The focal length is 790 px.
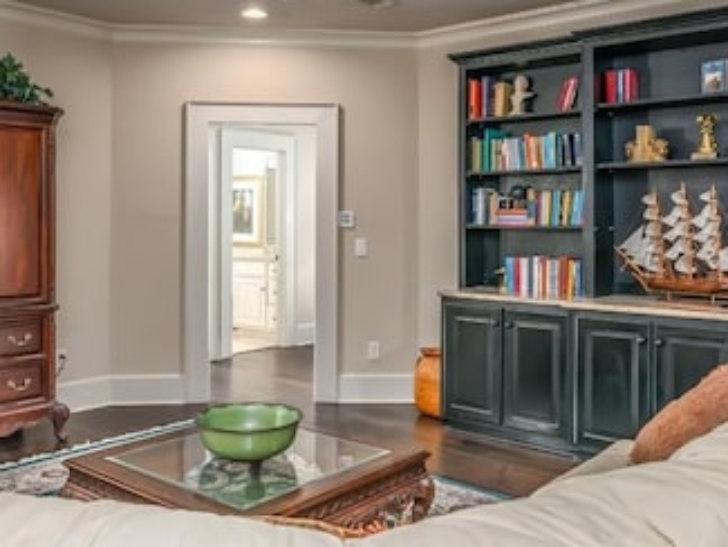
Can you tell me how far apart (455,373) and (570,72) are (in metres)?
2.00

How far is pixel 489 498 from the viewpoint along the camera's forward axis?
12.0 feet

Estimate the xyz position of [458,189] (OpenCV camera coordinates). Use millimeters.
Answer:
(625, -567, 5253)

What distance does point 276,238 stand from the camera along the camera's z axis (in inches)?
325

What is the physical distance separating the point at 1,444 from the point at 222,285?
2981mm

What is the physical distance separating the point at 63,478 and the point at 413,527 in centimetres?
338

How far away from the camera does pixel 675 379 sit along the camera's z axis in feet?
13.1

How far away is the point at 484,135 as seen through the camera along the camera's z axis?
507 centimetres

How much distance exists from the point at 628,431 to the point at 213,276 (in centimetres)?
404

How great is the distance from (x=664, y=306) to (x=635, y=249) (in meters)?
0.56

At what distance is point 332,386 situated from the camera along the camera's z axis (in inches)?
218

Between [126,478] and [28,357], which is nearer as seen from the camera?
[126,478]

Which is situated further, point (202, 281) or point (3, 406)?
point (202, 281)

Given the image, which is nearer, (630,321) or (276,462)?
(276,462)

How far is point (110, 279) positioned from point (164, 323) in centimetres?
47

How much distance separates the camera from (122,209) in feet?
17.3

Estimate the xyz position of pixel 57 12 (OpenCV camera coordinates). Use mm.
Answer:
(-1943, -1653, 4830)

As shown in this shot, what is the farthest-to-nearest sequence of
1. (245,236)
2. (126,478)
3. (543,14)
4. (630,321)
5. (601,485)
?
1. (245,236)
2. (543,14)
3. (630,321)
4. (126,478)
5. (601,485)

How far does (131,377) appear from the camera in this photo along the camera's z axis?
17.6 feet

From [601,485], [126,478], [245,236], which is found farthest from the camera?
[245,236]

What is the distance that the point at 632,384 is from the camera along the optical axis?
4116 mm

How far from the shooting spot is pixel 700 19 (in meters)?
4.07

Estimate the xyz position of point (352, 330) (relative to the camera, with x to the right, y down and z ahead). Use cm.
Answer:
(-8, 39, 553)
